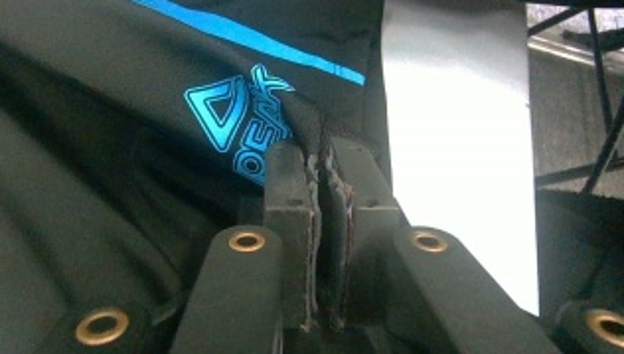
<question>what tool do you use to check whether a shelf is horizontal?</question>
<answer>a spirit level</answer>
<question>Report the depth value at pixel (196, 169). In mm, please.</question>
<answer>172 mm</answer>
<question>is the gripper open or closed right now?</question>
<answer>It's nearly closed, with only a narrow gap between the fingertips and dark fabric bunched up at them.</answer>
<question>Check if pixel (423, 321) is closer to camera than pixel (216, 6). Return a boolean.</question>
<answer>True</answer>
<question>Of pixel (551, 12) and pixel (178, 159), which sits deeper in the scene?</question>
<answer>Pixel (551, 12)</answer>
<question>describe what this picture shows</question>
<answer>A dark two-fingered gripper with brass-coloured pivots is at a bunched part of a black fabric item with a blue stripe and blue logo, next to a bright white or silvery panel.</answer>
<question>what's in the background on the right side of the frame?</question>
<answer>There's a bright white or silvery panel, with thin dark bars and a grey surface beyond it.</answer>
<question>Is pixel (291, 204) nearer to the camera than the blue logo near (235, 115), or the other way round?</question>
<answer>Pixel (291, 204)</answer>
